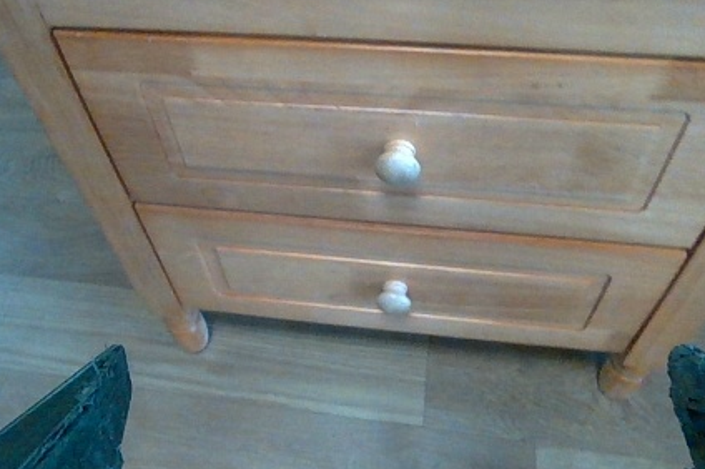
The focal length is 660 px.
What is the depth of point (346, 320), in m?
0.553
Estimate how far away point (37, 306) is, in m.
0.711
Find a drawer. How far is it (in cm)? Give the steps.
Pixel: (559, 293)
Opposite edges: (161, 258), (656, 301)
Size in the image = sqrt((656 - 161)**2 + (301 - 258)**2) = 497 px
Physical size ~ 36.6 cm
Distance from the camera = focal length * physical size / size in the image = 660 * 36.6 / 497 = 48.6 cm
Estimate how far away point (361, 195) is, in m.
0.413
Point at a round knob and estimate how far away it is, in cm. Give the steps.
Pixel: (396, 165)
Opposite edges: (398, 140), (398, 185)
Size in the image = 185 - 140 = 45 px
Physical size ~ 2.5 cm
Distance from the camera = focal length * physical size / size in the image = 660 * 2.5 / 45 = 36.7 cm
